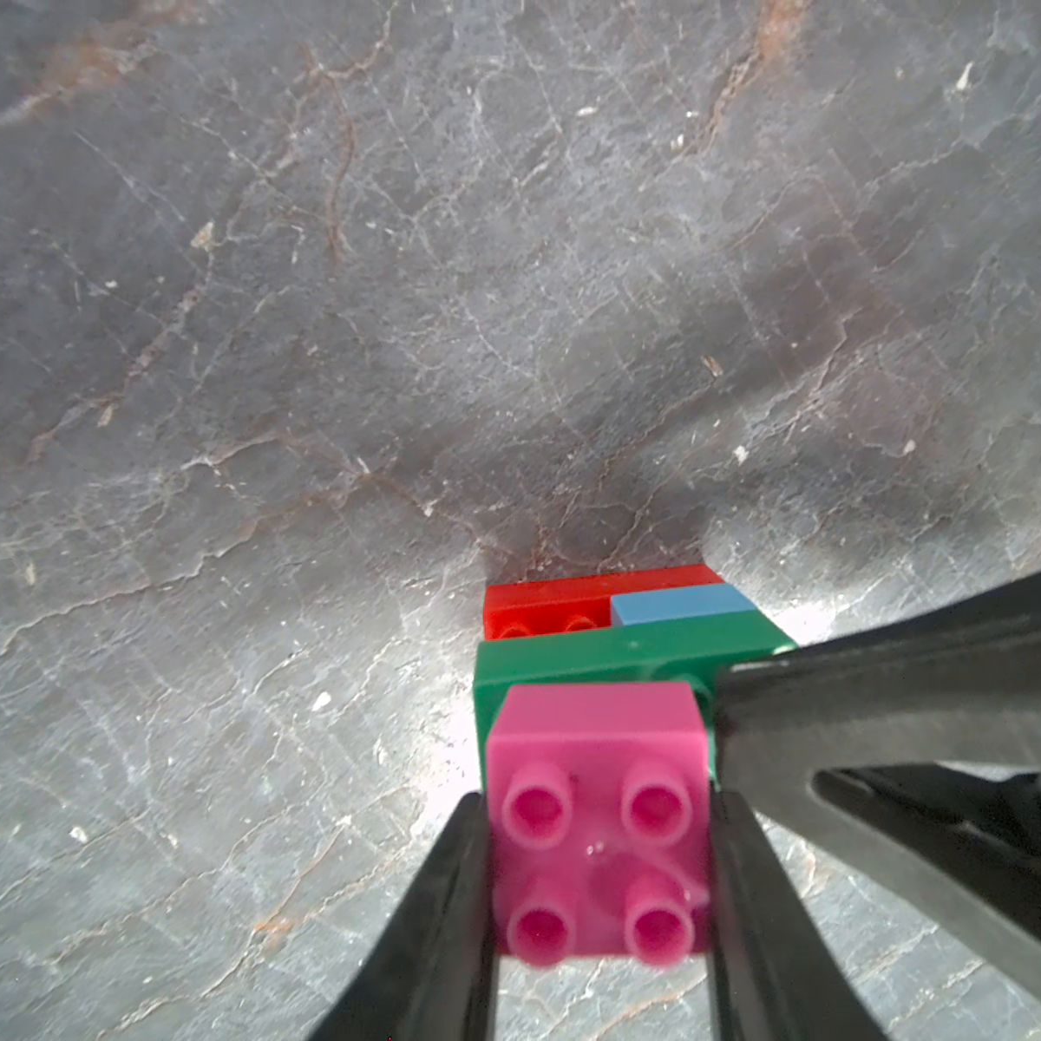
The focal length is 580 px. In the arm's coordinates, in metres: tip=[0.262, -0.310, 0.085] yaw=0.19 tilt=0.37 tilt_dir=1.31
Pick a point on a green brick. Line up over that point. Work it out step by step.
Green brick: at (682, 648)
Going straight down, the gripper lands at: (594, 836)
Error right in the picture ≈ 0.020 m
Error up in the picture ≈ 0.022 m
Picture right, in the arm's axes = (cos(yaw), sin(yaw)) = (cos(0.19), sin(0.19)) = (0.982, 0.189)
Picture up, in the arm's axes = (-sin(yaw), cos(yaw)) = (-0.189, 0.982)
Move = error right × picture right + error up × picture up = 0.020 × (0.982, 0.189) + 0.022 × (-0.189, 0.982) = (0.015, 0.025) m
Goal = tip + move = (0.262, -0.310) + (0.015, 0.025) = (0.277, -0.285) m
Distance to move = √(0.015² + 0.025²) = 0.029 m
Already lined up (within 0.02 m)? 0.029 ≥ 0.02, so no
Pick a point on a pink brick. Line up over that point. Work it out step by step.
Pink brick: at (595, 749)
Going straight down, the gripper lands at: (594, 836)
Error right in the picture ≈ -0.002 m
Error up in the picture ≈ 0.020 m
Picture right, in the arm's axes = (cos(yaw), sin(yaw)) = (cos(0.19), sin(0.19)) = (0.982, 0.189)
Picture up, in the arm's axes = (-sin(yaw), cos(yaw)) = (-0.189, 0.982)
Move = error right × picture right + error up × picture up = -0.002 × (0.982, 0.189) + 0.020 × (-0.189, 0.982) = (-0.006, 0.019) m
Goal = tip + move = (0.262, -0.310) + (-0.006, 0.019) = (0.256, -0.291) m
Distance to move = √((-0.006)² + 0.019²) = 0.01992 m
Already lined up (within 0.02 m)? 0.01992 < 0.02, so yes
